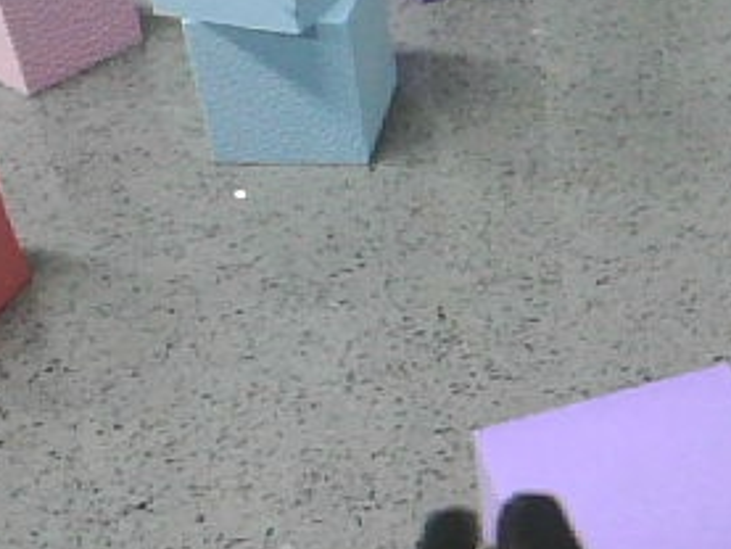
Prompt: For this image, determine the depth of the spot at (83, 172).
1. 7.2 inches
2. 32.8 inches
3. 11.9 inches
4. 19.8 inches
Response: 4.

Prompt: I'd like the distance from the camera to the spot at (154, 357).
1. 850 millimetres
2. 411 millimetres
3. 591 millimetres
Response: 2.

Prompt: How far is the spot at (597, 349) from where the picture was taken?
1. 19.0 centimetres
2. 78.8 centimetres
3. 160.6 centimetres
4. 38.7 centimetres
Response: 4.

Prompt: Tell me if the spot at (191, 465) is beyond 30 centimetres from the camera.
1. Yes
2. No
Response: 1.

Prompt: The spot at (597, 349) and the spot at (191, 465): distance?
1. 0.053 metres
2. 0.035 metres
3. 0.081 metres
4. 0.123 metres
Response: 4.

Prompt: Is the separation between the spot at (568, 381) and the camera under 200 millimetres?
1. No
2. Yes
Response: 1.

